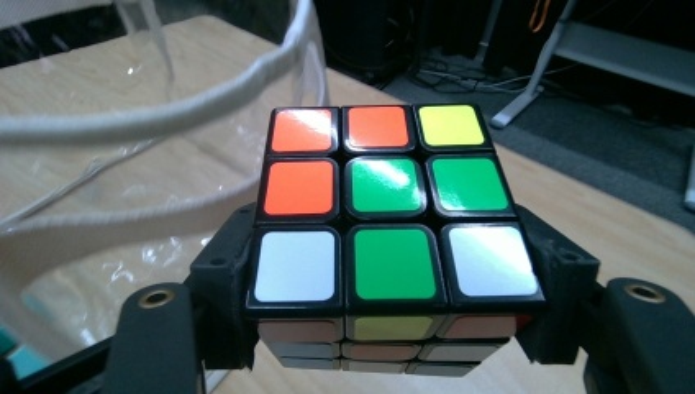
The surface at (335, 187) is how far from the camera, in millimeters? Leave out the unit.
80

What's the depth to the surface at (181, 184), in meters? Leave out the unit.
0.352

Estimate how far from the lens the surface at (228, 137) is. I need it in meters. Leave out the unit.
0.409

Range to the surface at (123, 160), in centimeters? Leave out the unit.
36.9

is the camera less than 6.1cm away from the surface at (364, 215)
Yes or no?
No

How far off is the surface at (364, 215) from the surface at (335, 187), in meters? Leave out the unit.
0.010

